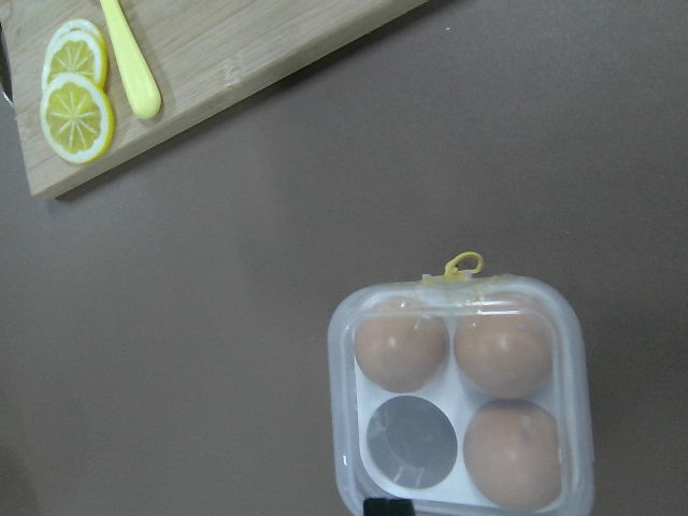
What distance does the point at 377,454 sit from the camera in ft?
0.76

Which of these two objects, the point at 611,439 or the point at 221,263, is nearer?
the point at 611,439

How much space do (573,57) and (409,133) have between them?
0.09m

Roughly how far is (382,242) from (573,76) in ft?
0.40

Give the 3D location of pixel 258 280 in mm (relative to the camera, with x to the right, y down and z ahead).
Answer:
(-53, 14, 303)

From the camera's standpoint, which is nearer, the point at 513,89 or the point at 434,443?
the point at 434,443

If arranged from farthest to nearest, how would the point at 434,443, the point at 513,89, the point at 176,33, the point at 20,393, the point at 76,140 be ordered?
the point at 20,393, the point at 76,140, the point at 176,33, the point at 513,89, the point at 434,443

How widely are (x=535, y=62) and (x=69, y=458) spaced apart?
1.320 ft

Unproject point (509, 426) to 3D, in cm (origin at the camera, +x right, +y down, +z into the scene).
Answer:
(6.6, 6.8, 19.9)

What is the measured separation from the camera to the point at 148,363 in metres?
0.34

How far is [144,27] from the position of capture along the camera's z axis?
0.32 meters

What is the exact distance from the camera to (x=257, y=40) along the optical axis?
28.6 centimetres

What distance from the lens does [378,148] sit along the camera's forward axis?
27.3 centimetres

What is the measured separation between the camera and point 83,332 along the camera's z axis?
0.36m

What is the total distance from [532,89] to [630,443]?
171 mm

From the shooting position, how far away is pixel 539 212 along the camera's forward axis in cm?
24.0

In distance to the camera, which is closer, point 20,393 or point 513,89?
point 513,89

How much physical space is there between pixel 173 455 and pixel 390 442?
172mm

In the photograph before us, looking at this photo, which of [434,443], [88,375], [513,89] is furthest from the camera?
[88,375]

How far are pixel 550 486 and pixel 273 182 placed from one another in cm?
21.1

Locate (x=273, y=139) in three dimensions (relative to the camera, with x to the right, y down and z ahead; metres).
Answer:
(-0.043, -0.071, 0.300)

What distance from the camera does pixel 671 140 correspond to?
219 millimetres

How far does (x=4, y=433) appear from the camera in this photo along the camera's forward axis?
1.292 ft
